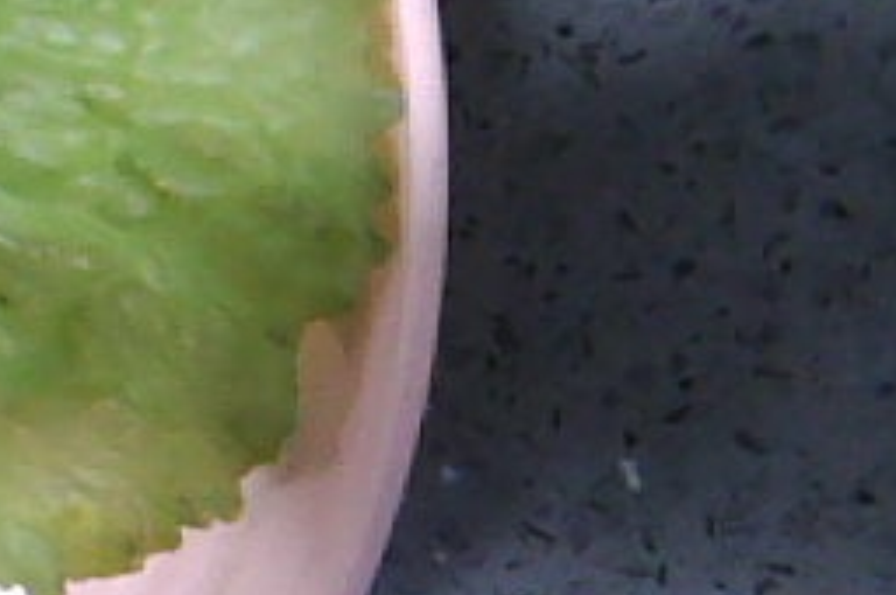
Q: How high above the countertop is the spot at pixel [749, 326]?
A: Roughly 0.0 cm.
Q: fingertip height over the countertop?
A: Roughly 5.9 cm.
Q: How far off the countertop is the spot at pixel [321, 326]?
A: Roughly 2.0 cm.
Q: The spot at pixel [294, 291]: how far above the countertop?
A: Roughly 2.3 cm.
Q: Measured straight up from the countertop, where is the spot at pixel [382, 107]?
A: Roughly 2.7 cm.
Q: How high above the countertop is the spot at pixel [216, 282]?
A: Roughly 2.4 cm.
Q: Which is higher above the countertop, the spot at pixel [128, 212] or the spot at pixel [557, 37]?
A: The spot at pixel [128, 212].
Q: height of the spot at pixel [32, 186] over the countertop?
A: Roughly 2.5 cm.
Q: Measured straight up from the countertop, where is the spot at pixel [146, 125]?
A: Roughly 2.6 cm.
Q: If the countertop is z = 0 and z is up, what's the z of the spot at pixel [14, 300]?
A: Roughly 2.5 cm.
